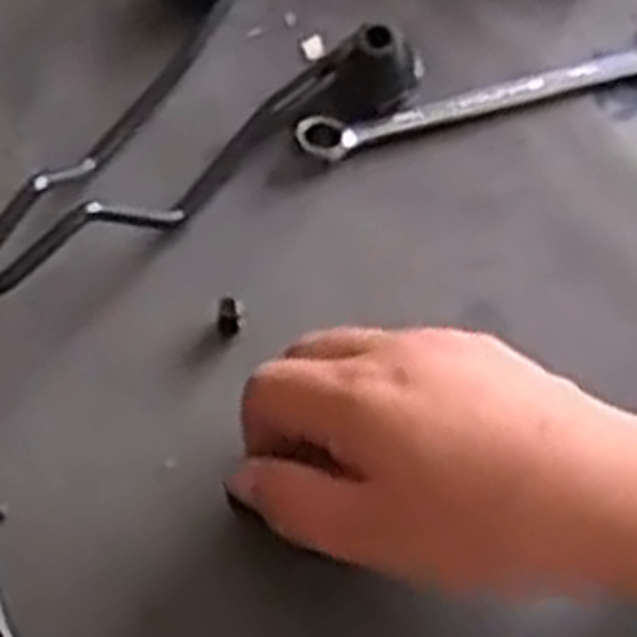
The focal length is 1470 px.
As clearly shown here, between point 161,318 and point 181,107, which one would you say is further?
point 181,107

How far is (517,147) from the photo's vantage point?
0.57 meters

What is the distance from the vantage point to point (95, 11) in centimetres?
60.0

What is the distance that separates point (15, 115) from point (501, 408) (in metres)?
0.25

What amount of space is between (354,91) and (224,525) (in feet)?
0.61

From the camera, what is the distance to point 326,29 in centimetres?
60.0

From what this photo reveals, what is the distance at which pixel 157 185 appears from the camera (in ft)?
1.86

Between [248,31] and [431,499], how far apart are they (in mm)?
251

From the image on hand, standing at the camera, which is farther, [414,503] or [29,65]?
[29,65]

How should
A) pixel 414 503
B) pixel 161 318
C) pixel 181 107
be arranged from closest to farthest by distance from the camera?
1. pixel 414 503
2. pixel 161 318
3. pixel 181 107

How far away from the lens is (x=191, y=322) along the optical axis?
0.53m

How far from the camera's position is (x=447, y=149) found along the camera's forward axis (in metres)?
0.57

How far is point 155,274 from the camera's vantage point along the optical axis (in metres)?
0.54

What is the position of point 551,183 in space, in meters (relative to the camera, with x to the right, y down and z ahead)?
(0.089, -0.051, 0.561)

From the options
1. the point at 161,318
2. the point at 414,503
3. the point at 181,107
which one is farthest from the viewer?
the point at 181,107

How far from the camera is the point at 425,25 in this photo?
0.60 meters

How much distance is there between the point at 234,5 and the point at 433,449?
0.826ft

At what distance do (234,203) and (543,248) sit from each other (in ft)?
0.39

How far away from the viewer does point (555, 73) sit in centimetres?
59.4

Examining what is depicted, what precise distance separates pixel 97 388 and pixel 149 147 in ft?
0.36

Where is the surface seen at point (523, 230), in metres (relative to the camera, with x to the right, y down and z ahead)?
(0.076, -0.033, 0.551)

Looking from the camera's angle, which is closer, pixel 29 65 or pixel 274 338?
pixel 274 338

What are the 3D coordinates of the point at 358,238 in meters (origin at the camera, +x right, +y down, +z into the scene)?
(0.015, -0.030, 0.552)
